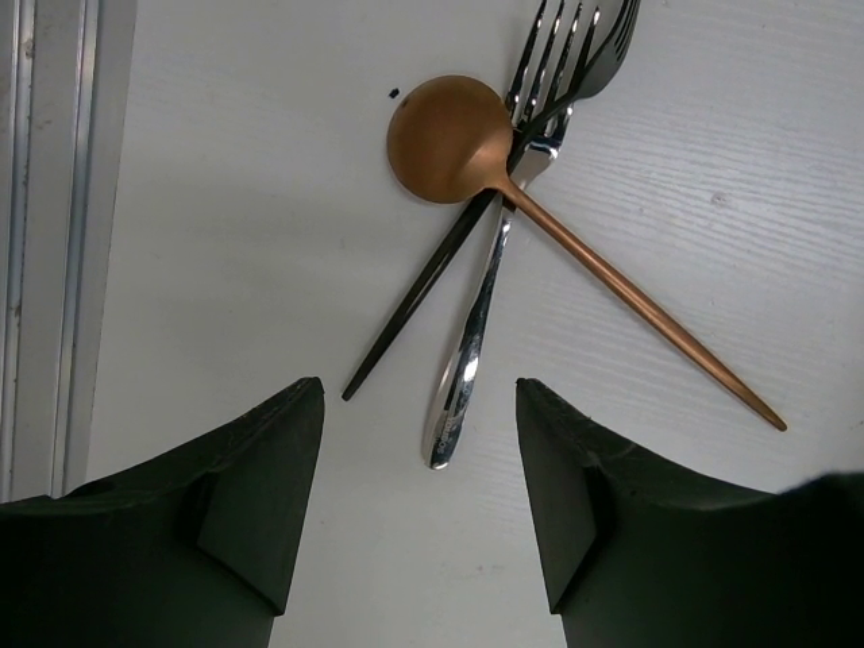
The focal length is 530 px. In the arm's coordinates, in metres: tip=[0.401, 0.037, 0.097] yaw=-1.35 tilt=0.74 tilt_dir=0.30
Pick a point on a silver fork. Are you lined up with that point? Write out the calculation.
Silver fork: pixel (466, 365)
Spot straight below the gripper: (435, 340)
Error right in the picture ≈ 0.013 m
Error up in the picture ≈ -0.011 m
Picture right, in the arm's axes = (cos(yaw), sin(yaw)) = (cos(-1.35), sin(-1.35)) = (0.219, -0.976)
Picture up, in the arm's axes = (-sin(yaw), cos(yaw)) = (0.976, 0.219)
Move = error right × picture right + error up × picture up = 0.013 × (0.219, -0.976) + (-0.011) × (0.976, 0.219) = (-0.008, -0.015) m
Target = tip + move = (0.401, 0.037) + (-0.008, -0.015) = (0.393, 0.022) m
Length of the move = √((-0.008)² + (-0.015)²) = 0.017 m
Lined up (within 0.02 m)? 0.017 < 0.02, so yes
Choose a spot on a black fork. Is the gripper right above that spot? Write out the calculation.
Black fork: pixel (431, 278)
Spot straight below the gripper: (435, 340)
Error right in the picture ≈ -0.001 m
Error up in the picture ≈ 0.027 m
Picture right, in the arm's axes = (cos(yaw), sin(yaw)) = (cos(-1.35), sin(-1.35)) = (0.219, -0.976)
Picture up, in the arm's axes = (-sin(yaw), cos(yaw)) = (0.976, 0.219)
Move = error right × picture right + error up × picture up = -0.001 × (0.219, -0.976) + 0.027 × (0.976, 0.219) = (0.026, 0.007) m
Target = tip + move = (0.401, 0.037) + (0.026, 0.007) = (0.427, 0.044) m
Length of the move = √(0.026² + 0.007²) = 0.027 m
Lined up (within 0.02 m)? 0.027 ≥ 0.02, so no
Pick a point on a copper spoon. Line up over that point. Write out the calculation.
Copper spoon: pixel (451, 139)
Spot straight below the gripper: (435, 340)
Error right in the picture ≈ 0.008 m
Error up in the picture ≈ 0.080 m
Picture right, in the arm's axes = (cos(yaw), sin(yaw)) = (cos(-1.35), sin(-1.35)) = (0.219, -0.976)
Picture up, in the arm's axes = (-sin(yaw), cos(yaw)) = (0.976, 0.219)
Move = error right × picture right + error up × picture up = 0.008 × (0.219, -0.976) + 0.080 × (0.976, 0.219) = (0.080, 0.010) m
Target = tip + move = (0.401, 0.037) + (0.080, 0.010) = (0.481, 0.047) m
Length of the move = √(0.080² + 0.010²) = 0.081 m
Already lined up (within 0.02 m)? 0.081 ≥ 0.02, so no
